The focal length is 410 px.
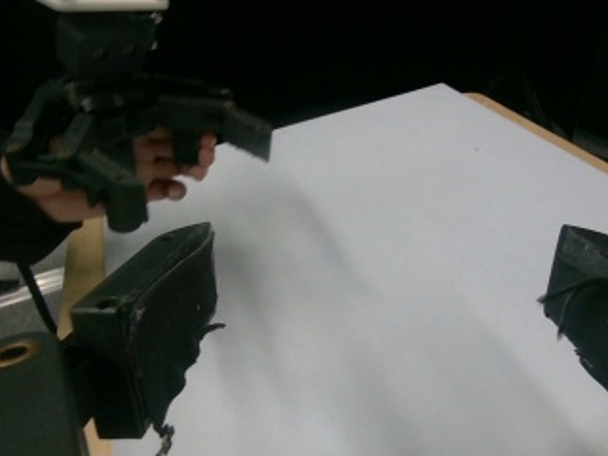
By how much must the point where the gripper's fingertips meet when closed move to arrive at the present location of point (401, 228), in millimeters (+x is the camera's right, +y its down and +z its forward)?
(75, -6, 278)

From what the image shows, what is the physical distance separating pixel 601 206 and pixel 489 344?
0.677 feet

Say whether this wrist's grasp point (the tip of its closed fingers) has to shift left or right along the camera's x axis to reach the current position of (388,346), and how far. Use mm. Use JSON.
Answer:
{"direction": "right", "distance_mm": 43}

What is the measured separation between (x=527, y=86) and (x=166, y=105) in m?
1.459

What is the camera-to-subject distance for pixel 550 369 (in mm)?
264

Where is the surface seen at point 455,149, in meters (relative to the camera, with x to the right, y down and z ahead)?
(0.182, -0.095, 0.482)

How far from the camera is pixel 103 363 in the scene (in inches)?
2.58

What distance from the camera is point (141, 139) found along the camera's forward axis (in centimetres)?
30.1

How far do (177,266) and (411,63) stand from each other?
129.7 cm

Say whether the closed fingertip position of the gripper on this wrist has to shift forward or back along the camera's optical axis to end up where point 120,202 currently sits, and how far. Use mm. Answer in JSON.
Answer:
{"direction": "forward", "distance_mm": 90}

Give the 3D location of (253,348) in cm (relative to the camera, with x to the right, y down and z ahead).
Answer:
(-3.7, 9.0, 31.3)

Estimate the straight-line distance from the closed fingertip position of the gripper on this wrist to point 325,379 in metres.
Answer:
0.199

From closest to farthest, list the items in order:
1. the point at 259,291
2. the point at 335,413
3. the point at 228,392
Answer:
the point at 335,413 < the point at 228,392 < the point at 259,291

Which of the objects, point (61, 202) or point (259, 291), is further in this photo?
point (259, 291)

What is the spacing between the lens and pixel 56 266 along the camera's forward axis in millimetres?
1429

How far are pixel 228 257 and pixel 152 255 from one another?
0.318 meters

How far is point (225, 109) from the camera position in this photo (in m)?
0.276

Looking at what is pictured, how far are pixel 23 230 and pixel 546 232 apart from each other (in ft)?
1.442

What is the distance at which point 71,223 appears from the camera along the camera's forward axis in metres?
0.349

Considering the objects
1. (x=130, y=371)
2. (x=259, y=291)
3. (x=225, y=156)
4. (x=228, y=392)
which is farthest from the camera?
(x=225, y=156)

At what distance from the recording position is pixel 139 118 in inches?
10.52

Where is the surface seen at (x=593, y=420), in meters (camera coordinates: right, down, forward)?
(0.176, 0.118, 0.235)

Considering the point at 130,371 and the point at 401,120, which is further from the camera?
the point at 401,120

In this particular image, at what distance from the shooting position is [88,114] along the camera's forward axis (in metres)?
0.246

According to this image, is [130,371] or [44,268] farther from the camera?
[44,268]

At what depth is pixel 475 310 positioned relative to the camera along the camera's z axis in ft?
1.010

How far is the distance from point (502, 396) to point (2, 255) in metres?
0.395
